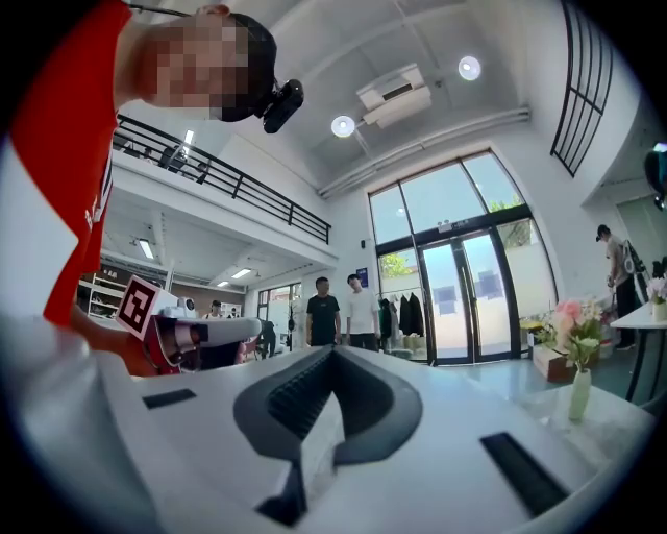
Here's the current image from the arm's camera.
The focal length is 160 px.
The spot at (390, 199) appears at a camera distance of three hundred seventy-one centimetres.
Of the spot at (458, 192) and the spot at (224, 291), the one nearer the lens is the spot at (458, 192).
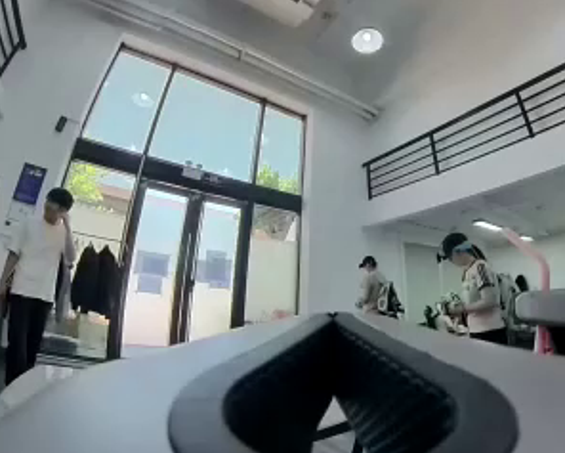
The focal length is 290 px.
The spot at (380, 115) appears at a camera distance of five hundred eleven centimetres.
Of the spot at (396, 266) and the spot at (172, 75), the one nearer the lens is the spot at (172, 75).
